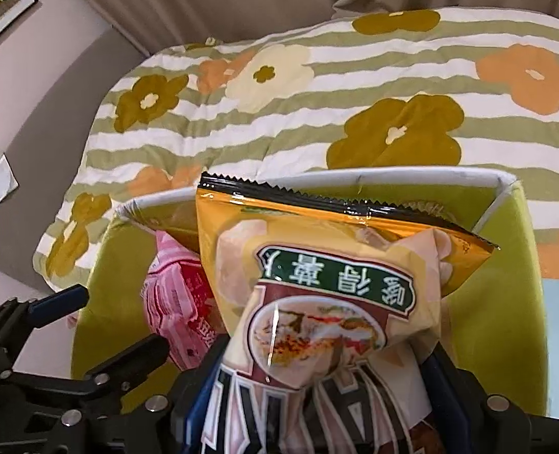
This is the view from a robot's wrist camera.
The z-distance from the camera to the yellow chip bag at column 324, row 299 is 8.0 cm.
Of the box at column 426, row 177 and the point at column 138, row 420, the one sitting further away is the box at column 426, row 177.
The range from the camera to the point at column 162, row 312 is 18.7 cm.
